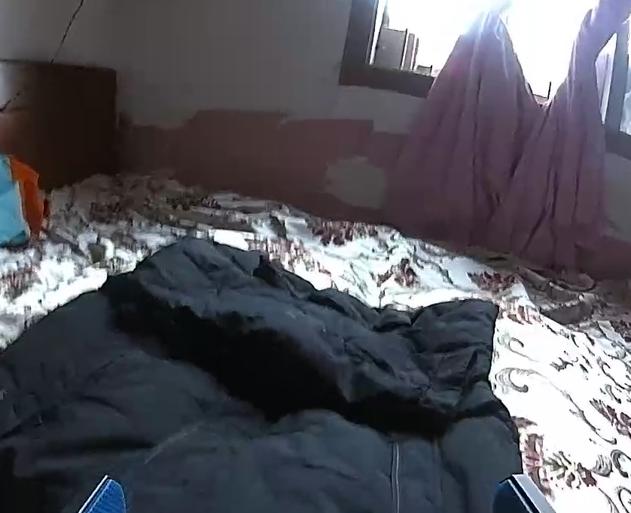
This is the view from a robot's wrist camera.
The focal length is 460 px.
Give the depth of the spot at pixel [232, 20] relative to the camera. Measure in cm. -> Looks like 151.3 centimeters.
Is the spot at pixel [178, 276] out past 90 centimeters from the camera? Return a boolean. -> false
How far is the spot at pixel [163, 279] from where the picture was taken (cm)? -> Looks like 53.5 centimeters.
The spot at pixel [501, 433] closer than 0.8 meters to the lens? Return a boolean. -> true
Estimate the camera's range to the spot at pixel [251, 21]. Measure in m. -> Around 1.499 meters.
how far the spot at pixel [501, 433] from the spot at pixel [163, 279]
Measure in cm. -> It comes to 40.9 centimeters.
